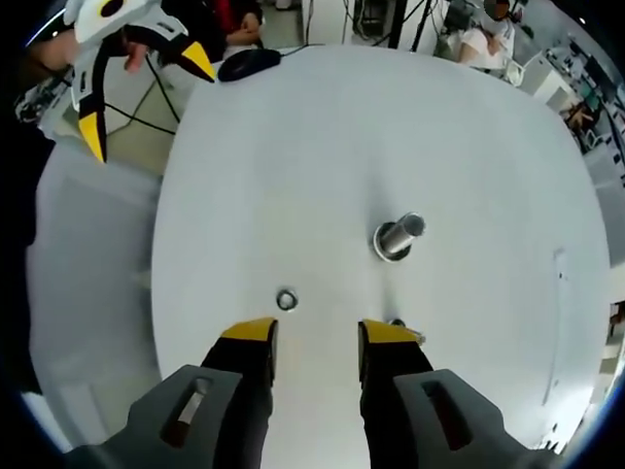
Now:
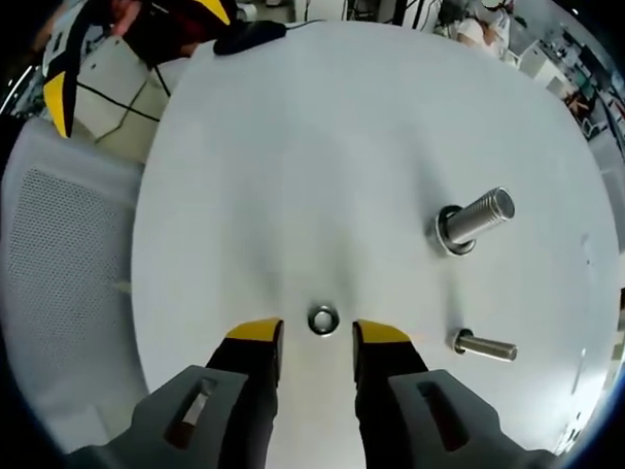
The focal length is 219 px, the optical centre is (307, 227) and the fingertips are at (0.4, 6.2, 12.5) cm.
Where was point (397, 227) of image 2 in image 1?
[345, 237]
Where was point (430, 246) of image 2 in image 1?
[371, 254]
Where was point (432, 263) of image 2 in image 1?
[372, 267]
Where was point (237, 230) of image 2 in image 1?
[230, 237]
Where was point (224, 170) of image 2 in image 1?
[224, 189]
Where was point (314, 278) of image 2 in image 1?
[280, 275]
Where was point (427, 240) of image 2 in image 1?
[369, 248]
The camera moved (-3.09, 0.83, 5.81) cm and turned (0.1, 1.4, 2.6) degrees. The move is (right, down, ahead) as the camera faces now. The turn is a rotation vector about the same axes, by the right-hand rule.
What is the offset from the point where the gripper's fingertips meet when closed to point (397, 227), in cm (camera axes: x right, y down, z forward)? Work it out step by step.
Match in image 1: (345, 237)
Lens distortion: too large to triangulate
Depth by eye ~ 14.0 cm
Right of the camera ~ 6.1 cm
Down from the camera ~ 0.0 cm
Offset = (right, down, depth) - fingertips = (6.1, 0.0, 14.0) - (0.4, 6.2, 12.5) = (5.7, -6.2, 1.5) cm
Would closing now pinch that exact spot? no
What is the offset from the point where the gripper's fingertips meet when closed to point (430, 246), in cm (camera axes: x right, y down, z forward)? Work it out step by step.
Match in image 1: (371, 254)
Lens distortion: too large to triangulate
Depth by eye ~ 13.5 cm
Right of the camera ~ 8.6 cm
Down from the camera ~ 1.4 cm
Offset = (right, down, depth) - fingertips = (8.6, 1.4, 13.5) - (0.4, 6.2, 12.5) = (8.2, -4.8, 1.0) cm
Would closing now pinch that exact spot? no
